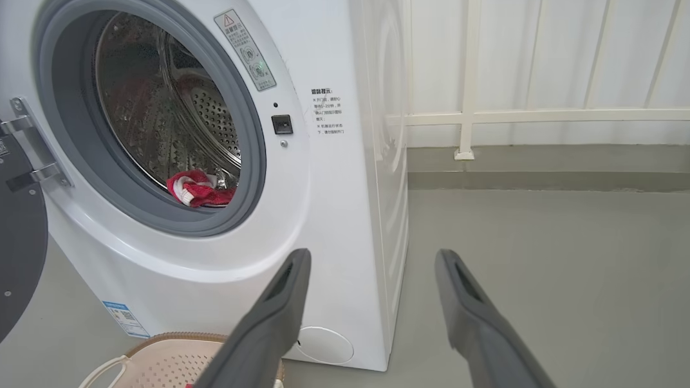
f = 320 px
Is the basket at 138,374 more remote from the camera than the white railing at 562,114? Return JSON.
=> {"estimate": false}
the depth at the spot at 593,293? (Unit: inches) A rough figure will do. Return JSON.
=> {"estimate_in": 26}
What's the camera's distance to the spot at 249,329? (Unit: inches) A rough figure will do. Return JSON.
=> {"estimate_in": 3}
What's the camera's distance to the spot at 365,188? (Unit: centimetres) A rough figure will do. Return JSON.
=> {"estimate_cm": 38}
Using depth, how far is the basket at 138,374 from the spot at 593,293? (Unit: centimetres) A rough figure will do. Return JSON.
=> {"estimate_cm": 95}
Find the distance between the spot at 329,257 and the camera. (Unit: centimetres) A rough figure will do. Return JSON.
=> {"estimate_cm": 44}
